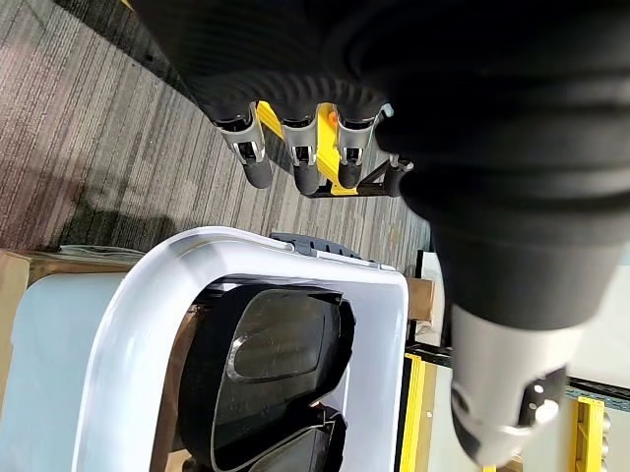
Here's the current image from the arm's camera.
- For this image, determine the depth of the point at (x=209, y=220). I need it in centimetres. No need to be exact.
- Around 71 centimetres
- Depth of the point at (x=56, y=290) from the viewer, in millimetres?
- Around 275 millimetres
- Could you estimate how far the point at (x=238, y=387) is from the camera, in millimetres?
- Around 245 millimetres
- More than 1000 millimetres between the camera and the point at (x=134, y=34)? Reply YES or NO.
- NO
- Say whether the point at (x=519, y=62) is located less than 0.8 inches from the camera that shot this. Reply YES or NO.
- NO
